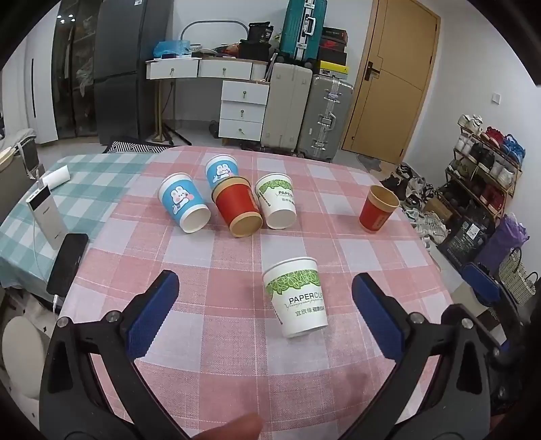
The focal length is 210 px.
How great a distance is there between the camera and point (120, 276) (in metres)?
0.242

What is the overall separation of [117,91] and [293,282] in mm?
1946

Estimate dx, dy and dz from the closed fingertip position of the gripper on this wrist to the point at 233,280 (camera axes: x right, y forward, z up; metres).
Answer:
(-0.045, 0.151, -0.060)

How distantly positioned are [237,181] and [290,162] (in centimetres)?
29.2

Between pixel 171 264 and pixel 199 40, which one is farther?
pixel 199 40

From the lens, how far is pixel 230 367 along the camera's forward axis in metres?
0.186

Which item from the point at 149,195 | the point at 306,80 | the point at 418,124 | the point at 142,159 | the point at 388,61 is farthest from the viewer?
the point at 418,124

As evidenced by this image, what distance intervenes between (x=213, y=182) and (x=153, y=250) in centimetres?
17.0

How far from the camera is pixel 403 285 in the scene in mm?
308

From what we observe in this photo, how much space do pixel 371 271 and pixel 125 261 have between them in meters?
0.411

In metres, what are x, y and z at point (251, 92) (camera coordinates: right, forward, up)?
(-0.102, 1.384, 0.907)

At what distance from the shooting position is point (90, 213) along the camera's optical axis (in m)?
0.423

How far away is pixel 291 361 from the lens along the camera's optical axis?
20.2cm

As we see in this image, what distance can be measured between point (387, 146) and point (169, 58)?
2522mm

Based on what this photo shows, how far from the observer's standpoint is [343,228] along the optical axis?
409 mm

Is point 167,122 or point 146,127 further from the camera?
point 167,122

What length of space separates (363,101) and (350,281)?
88.05 inches

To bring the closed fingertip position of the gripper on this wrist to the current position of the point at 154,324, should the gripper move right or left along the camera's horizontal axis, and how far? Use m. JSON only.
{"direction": "left", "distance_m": 0.048}

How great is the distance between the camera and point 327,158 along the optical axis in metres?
1.711

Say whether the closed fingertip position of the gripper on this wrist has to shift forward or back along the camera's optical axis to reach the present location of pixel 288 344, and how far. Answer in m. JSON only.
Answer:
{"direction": "forward", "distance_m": 0.090}

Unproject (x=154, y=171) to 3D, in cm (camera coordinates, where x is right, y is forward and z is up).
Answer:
(-27.6, 45.6, 10.2)

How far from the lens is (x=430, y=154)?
1821 millimetres

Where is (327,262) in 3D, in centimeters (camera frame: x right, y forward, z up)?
(10.4, 33.3, -8.3)

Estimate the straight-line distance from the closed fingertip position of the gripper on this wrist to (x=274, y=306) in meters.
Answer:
0.125

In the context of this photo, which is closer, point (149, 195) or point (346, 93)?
point (149, 195)

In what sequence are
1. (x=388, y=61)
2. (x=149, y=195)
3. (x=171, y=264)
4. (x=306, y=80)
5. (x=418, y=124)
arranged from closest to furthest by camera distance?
1. (x=171, y=264)
2. (x=149, y=195)
3. (x=306, y=80)
4. (x=388, y=61)
5. (x=418, y=124)

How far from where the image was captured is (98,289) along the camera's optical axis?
214mm
